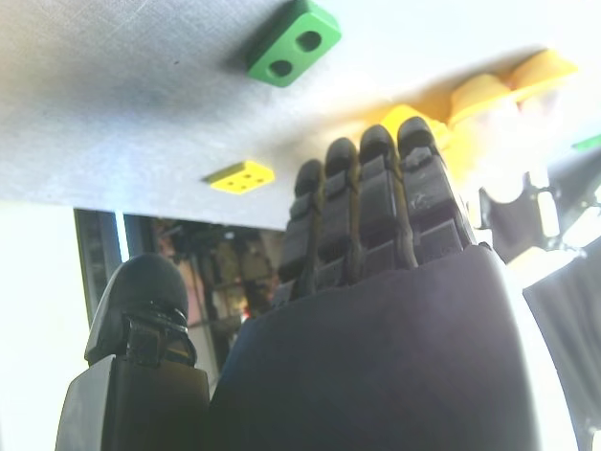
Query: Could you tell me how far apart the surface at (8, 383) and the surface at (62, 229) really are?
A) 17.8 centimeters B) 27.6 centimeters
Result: A)
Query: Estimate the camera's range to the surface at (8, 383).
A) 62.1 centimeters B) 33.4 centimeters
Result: B)
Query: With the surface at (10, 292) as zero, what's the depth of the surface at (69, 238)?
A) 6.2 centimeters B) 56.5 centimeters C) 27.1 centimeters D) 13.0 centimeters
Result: A)
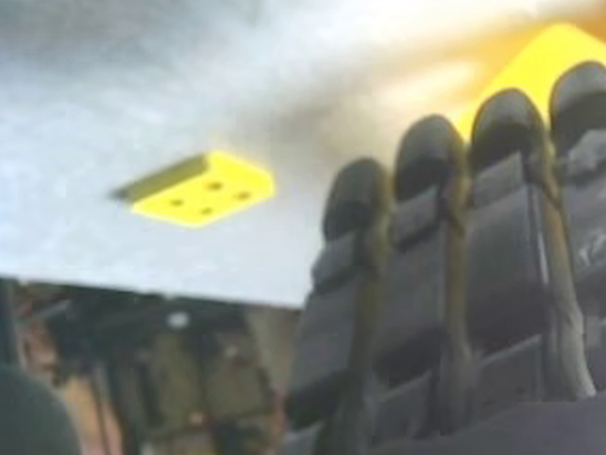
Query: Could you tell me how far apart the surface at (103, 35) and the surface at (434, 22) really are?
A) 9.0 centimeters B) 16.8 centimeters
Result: A)
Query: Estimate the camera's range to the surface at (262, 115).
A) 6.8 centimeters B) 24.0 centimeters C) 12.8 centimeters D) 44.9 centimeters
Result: B)
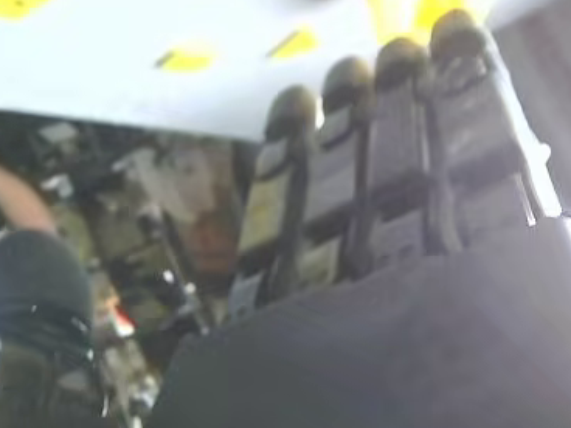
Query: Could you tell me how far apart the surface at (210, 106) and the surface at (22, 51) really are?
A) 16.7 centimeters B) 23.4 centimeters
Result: B)
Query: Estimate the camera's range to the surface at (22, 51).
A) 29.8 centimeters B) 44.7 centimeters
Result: A)
